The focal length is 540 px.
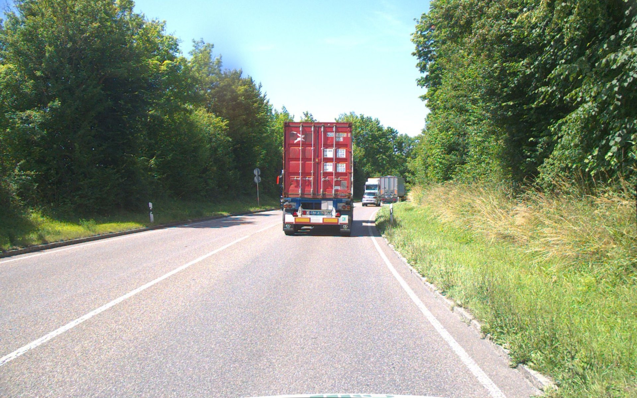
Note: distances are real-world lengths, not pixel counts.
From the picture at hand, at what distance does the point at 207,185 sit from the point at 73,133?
787 inches

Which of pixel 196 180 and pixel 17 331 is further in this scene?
pixel 196 180

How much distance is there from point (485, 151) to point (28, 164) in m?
18.3

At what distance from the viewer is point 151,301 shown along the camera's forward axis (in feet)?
23.2

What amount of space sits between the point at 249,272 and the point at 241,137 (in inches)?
1680

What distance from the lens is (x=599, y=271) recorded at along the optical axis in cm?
840

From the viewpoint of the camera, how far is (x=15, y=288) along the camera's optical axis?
7.95 metres

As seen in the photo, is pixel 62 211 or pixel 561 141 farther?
pixel 62 211

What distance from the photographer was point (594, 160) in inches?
432

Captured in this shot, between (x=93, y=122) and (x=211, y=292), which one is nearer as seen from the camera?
(x=211, y=292)

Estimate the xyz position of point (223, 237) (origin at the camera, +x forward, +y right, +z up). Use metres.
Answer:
(15.79, -2.94, -1.19)

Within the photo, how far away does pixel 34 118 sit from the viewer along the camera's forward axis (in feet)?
69.8

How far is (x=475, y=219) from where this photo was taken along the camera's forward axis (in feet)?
54.0

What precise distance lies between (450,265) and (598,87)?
4097 millimetres

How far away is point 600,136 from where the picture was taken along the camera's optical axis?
35.0 ft

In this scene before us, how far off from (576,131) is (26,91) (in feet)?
68.7

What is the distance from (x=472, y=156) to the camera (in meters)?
23.4

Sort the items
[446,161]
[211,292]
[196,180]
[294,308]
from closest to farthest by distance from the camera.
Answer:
[294,308], [211,292], [446,161], [196,180]

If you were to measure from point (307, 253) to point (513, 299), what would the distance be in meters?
6.93

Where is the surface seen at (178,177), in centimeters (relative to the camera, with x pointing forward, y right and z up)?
(3654, -991, 116)

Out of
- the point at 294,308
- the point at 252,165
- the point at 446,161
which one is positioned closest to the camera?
the point at 294,308

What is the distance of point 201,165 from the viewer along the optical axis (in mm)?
41055

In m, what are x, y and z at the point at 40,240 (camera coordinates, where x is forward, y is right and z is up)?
(14.00, -7.39, -1.13)
